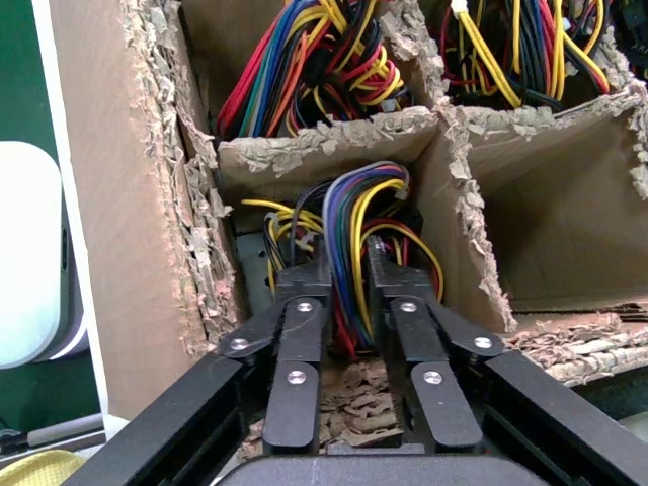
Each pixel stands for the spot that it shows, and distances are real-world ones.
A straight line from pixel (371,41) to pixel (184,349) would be 0.14 m long.
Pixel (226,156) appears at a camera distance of 0.17 m.
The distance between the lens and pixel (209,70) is 0.21 m.
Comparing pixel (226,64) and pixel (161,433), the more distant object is pixel (226,64).
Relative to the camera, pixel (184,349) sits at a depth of 0.13 m.
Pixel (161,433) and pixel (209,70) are 0.19 m apart.
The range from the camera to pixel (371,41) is 0.18 m.
